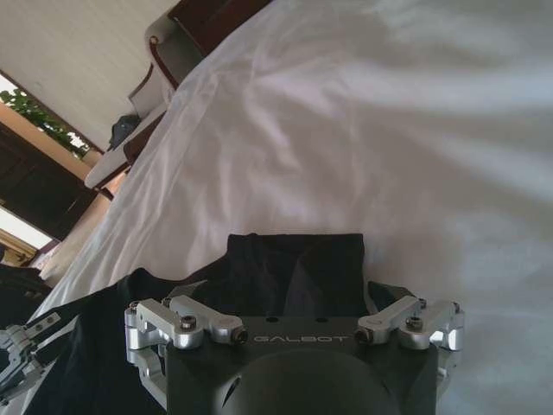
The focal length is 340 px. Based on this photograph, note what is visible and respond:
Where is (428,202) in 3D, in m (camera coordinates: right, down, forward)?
(0.101, -0.005, 0.219)

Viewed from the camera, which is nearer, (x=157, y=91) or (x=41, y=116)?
(x=157, y=91)

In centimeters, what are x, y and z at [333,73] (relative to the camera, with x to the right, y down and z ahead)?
(7.3, -16.4, 40.1)

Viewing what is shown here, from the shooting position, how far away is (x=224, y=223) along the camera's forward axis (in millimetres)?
370

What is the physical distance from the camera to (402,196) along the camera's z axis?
0.235m

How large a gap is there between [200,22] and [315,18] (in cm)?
233.1

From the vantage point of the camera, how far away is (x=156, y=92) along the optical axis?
3409 millimetres

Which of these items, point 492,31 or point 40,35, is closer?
point 492,31

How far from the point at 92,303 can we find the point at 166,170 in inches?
12.58

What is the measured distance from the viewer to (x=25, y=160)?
13.960 feet

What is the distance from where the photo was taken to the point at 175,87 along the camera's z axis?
2.636m

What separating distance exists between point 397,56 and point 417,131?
105 millimetres

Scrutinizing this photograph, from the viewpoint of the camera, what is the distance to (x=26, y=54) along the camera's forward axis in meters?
3.405

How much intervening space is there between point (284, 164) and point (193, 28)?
107.01 inches

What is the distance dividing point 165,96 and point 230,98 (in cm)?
254.6

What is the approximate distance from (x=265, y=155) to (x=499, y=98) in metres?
0.244

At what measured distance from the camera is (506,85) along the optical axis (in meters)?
0.221

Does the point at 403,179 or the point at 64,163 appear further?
the point at 64,163

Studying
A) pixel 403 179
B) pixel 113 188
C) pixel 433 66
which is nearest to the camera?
pixel 403 179

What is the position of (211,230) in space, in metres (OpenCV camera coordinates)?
(-0.069, 0.022, 0.380)

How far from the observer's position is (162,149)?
30.52 inches

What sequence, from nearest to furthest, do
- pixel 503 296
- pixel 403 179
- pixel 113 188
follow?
1. pixel 503 296
2. pixel 403 179
3. pixel 113 188

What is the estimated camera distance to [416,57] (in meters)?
0.302
